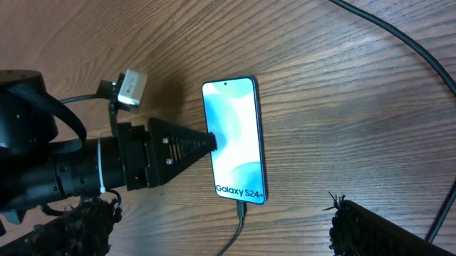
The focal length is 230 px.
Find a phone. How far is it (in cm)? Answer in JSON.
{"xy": [230, 95], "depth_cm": 27.8}
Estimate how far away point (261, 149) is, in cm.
27.7
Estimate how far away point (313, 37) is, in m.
0.226
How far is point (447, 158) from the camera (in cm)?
19.3
